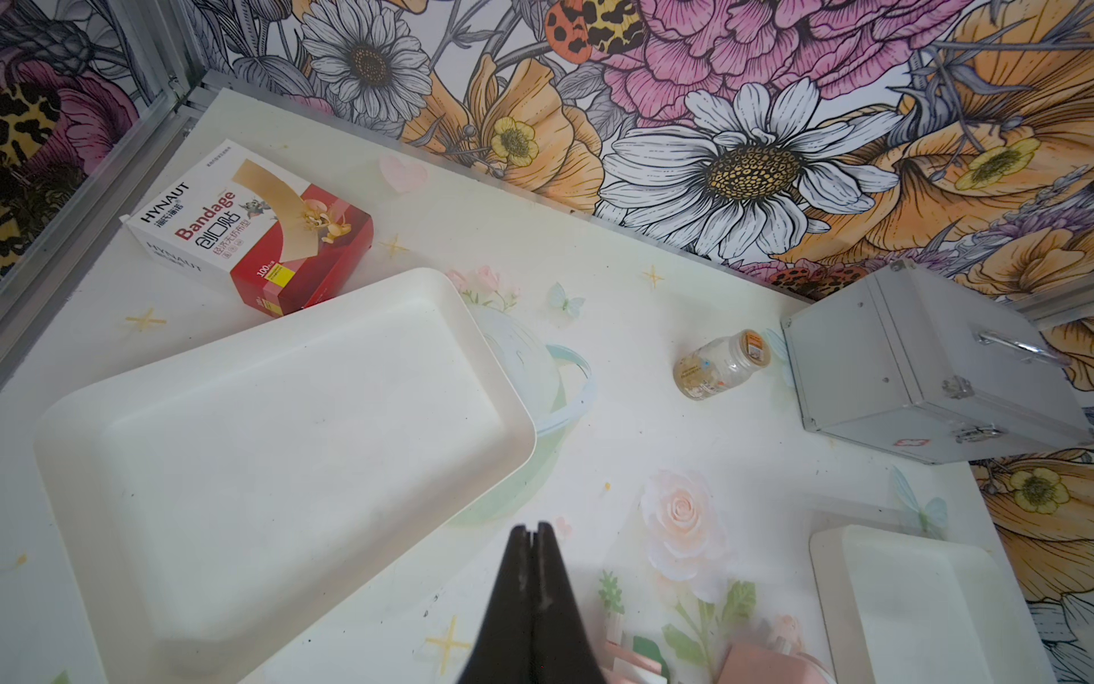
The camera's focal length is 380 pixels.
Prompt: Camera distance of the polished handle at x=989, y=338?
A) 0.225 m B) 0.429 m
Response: B

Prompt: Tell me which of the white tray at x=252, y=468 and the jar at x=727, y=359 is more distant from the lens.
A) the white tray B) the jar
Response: B

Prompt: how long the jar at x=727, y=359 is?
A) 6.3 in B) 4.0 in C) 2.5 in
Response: B

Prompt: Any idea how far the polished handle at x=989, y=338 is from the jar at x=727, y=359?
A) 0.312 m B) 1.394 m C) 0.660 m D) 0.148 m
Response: A

